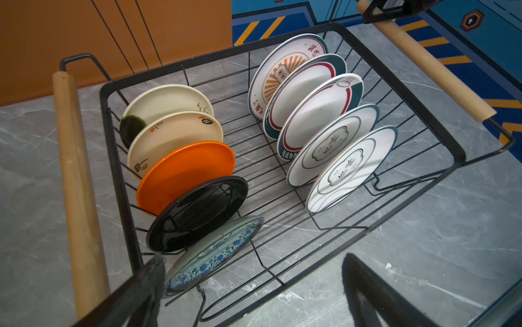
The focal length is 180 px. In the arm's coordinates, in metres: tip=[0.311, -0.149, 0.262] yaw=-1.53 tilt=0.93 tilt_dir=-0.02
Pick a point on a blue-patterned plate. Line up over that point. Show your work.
Blue-patterned plate: at (215, 255)
Going straight down, the gripper lands at: (240, 261)
Gap right in the picture ~ -0.036 m
Gap up in the picture ~ 0.008 m
Picture right, in the arm's axes = (cos(yaw), sin(yaw)) = (cos(-1.53), sin(-1.53)) = (0.041, -0.999)
Picture up, in the arm's axes = (-sin(yaw), cos(yaw)) = (0.999, 0.041)
Move = gap right * picture right + gap up * picture up = -0.036 * (0.041, -0.999) + 0.008 * (0.999, 0.041) = (0.007, 0.036) m
New position = tip + move = (0.311, -0.149) + (0.007, 0.036) = (0.318, -0.113) m
Distance to move = sqrt(0.007**2 + 0.036**2) = 0.037 m
Lined up already (within 0.02 m)? 0.037 >= 0.02, so no
